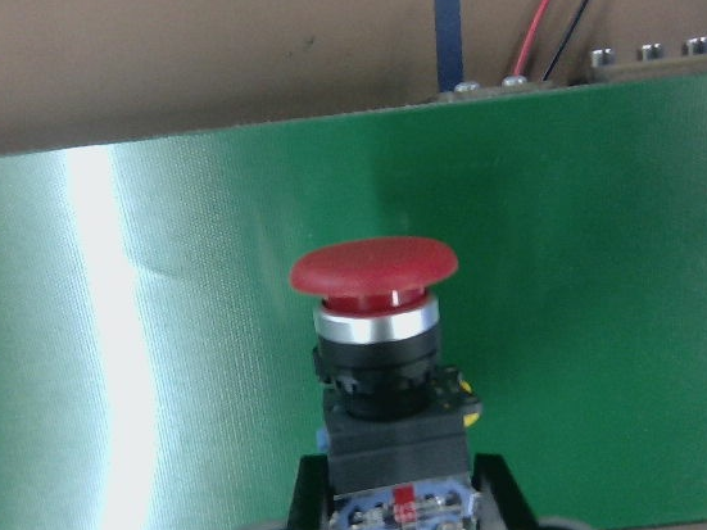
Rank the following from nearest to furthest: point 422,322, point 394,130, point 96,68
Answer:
point 422,322, point 394,130, point 96,68

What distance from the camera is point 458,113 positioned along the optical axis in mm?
180

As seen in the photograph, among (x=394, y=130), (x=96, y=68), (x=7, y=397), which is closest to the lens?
(x=394, y=130)

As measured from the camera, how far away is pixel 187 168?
18.5 centimetres

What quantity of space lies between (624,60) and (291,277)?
179 mm

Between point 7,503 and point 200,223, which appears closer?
point 200,223

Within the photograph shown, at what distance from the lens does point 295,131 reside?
182 mm

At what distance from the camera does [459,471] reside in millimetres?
143

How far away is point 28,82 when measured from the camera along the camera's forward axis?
24.8 centimetres

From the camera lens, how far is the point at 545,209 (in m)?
0.19

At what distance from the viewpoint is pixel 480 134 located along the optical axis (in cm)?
18.1

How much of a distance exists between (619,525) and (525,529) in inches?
4.52

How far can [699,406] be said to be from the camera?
20.1 cm

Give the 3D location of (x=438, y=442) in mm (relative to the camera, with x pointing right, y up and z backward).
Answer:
(20, -42, -142)

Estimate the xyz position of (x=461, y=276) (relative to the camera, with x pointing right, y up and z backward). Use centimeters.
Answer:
(3.5, -0.4, -19.2)

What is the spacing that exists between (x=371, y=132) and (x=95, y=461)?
0.15 meters

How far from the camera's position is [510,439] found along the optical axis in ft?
0.67

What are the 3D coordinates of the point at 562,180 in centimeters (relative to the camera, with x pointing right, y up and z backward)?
(6.5, 2.6, -18.4)

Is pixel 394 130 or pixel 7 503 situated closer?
pixel 394 130

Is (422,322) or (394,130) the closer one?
(422,322)

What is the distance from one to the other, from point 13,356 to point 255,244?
9.3cm

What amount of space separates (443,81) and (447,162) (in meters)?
0.08

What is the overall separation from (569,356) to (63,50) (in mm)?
229
